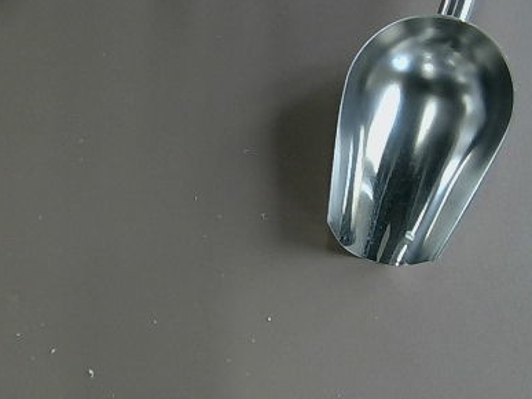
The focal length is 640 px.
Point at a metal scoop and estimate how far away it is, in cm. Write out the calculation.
Location: (426, 101)
Opposite edges: (378, 32), (511, 99)
Size in the image = sqrt((511 - 378)^2 + (99 - 32)^2) = 149 px
Real size ≈ 8.4 cm
Depth = focal length * real size / size in the image = 640 * 8.4 / 149 = 36.1 cm
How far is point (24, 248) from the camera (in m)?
0.398
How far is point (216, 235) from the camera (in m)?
0.396
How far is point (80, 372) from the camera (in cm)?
38.8
